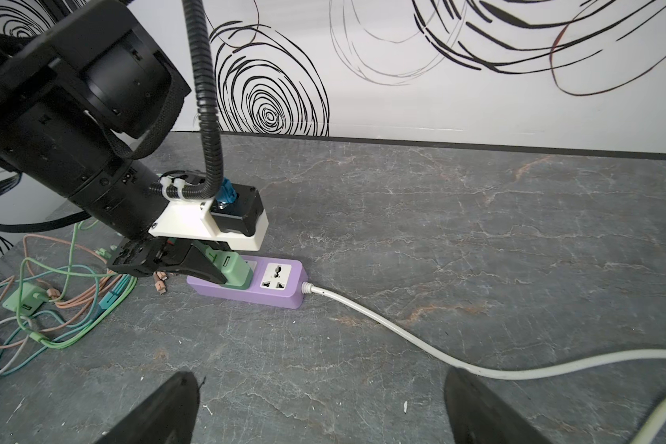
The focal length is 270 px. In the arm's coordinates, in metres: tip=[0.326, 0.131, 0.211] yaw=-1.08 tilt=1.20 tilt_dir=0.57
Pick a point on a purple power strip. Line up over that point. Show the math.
Purple power strip: pixel (287, 299)
Spot straight below the gripper: (359, 440)
Offset right in the image ≈ -0.070 m
Offset up in the image ≈ 0.129 m
Image right, in the arm's axes = (cos(yaw), sin(yaw)) = (cos(-1.08), sin(-1.08)) = (0.471, -0.882)
Image up, in the arm's axes = (-sin(yaw), cos(yaw)) = (0.882, 0.471)
Move = offset right · image right + offset up · image up = -0.070 · (0.471, -0.882) + 0.129 · (0.882, 0.471) = (0.081, 0.122) m
New position = tip + move = (0.326, 0.131) + (0.081, 0.122) = (0.407, 0.253) m
Distance to move = √(0.081² + 0.122²) = 0.146 m
Lined up before the move (within 0.02 m)? 0.146 ≥ 0.02, so no
